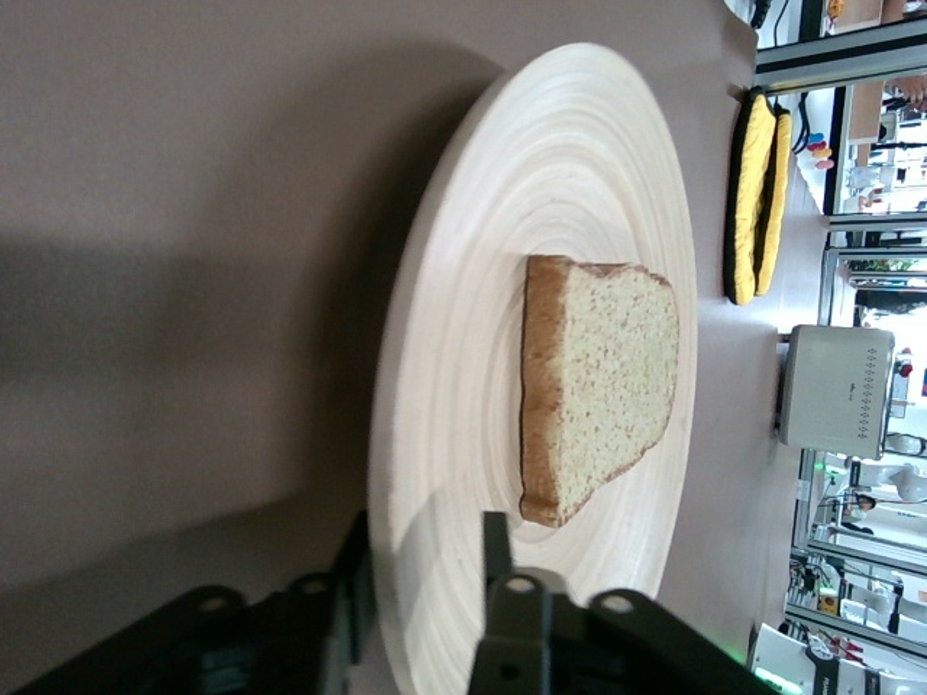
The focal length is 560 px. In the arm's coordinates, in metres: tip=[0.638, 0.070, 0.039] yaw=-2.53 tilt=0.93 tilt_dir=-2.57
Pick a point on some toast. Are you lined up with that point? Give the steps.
Toast: at (601, 382)
Where the gripper would land if lowered straight down: (429, 564)
Offset right in the image ≈ 0.127 m
Offset up in the image ≈ 0.035 m
Image right, in the arm's axes = (cos(yaw), sin(yaw)) = (cos(-2.53), sin(-2.53)) = (-0.819, -0.574)
Image up, in the arm's axes = (-sin(yaw), cos(yaw)) = (0.574, -0.819)
Move = offset right * image right + offset up * image up = 0.127 * (-0.819, -0.574) + 0.035 * (0.574, -0.819) = (-0.084, -0.102) m
Goal = tip + move = (0.638, 0.070) + (-0.084, -0.102) = (0.554, -0.032) m
Length of the move = sqrt((-0.084)^2 + (-0.102)^2) = 0.132 m
Lined up (within 0.02 m)? 0.132 >= 0.02, so no
